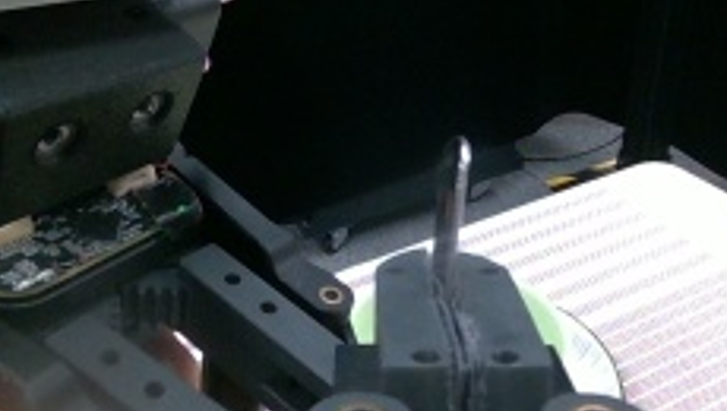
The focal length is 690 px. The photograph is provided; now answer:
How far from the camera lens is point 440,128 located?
1.644 m

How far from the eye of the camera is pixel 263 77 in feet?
4.492

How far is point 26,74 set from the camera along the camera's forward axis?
112mm

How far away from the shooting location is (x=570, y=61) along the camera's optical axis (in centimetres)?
172.7

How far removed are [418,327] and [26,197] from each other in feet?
0.254

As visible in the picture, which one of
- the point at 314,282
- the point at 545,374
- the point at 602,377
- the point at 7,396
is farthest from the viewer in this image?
the point at 602,377

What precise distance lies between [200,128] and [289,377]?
4.173 feet

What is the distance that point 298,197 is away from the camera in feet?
5.064

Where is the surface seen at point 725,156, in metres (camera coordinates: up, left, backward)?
(0.105, -0.788, -1.489)

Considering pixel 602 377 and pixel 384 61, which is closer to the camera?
pixel 602 377

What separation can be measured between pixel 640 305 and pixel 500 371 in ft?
1.419

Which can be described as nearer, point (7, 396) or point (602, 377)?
point (7, 396)

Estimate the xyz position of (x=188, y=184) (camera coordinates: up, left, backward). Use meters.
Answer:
(0.004, 0.039, -0.155)

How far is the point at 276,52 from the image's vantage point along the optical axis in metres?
1.358

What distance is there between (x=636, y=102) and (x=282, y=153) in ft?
2.782

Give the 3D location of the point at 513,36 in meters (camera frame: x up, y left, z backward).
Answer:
(0.386, -0.346, -1.610)

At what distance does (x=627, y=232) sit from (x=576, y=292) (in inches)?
3.50

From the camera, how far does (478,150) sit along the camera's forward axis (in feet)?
5.668

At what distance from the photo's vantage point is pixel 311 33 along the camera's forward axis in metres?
1.375

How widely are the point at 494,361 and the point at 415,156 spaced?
157.4 centimetres

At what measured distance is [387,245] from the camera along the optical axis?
1656 millimetres

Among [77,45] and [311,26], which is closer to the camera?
[77,45]

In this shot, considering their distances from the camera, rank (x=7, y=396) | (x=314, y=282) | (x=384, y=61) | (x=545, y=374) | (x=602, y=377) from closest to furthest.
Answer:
(x=545, y=374) → (x=7, y=396) → (x=314, y=282) → (x=602, y=377) → (x=384, y=61)
